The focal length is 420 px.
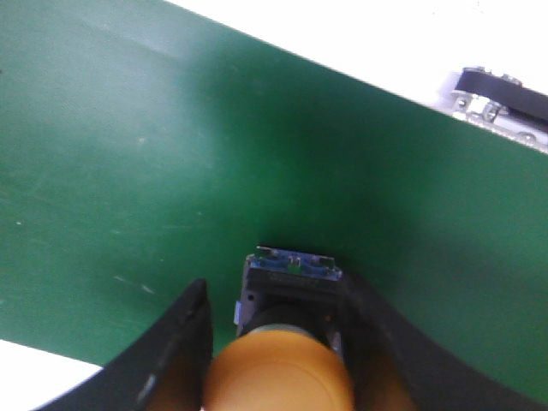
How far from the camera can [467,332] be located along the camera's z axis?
0.19 m

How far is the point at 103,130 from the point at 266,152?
60mm

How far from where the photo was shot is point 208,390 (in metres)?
0.09

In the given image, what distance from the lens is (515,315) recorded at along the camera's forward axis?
0.19 meters

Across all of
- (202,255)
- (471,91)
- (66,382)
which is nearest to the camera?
(202,255)

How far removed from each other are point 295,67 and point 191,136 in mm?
45

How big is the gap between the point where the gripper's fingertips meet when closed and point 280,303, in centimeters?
0.6

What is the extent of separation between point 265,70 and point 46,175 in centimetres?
8.9

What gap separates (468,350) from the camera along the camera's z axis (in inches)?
7.43

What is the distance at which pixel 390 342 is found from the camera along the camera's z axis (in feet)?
0.26

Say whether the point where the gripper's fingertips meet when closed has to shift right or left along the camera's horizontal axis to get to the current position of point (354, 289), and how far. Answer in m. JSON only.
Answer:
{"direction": "right", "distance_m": 0.017}

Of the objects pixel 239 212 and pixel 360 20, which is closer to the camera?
pixel 239 212

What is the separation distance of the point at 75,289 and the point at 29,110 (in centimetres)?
7.0

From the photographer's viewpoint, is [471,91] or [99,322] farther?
[471,91]

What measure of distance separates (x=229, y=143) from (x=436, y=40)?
134 mm

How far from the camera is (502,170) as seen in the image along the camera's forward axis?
16.7 cm

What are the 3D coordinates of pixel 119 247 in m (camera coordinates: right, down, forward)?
(-0.059, 0.020, 0.165)

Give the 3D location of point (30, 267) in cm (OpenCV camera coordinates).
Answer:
(-9.3, 2.8, 16.5)

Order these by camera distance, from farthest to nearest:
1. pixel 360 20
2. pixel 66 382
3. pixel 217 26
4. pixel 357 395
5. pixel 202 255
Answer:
pixel 66 382, pixel 360 20, pixel 202 255, pixel 217 26, pixel 357 395

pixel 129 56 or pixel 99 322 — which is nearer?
pixel 129 56

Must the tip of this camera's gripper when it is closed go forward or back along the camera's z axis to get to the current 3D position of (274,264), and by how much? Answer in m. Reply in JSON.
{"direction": "forward", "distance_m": 0.025}

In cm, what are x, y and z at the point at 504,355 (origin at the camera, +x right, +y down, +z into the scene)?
(10.5, 7.2, 19.1)

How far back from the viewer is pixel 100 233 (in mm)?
163

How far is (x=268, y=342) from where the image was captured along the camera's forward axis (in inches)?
3.79

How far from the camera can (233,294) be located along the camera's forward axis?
0.17m

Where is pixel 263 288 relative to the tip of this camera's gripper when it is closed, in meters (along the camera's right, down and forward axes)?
(-0.005, -0.004, 0.009)

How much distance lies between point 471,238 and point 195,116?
0.12m
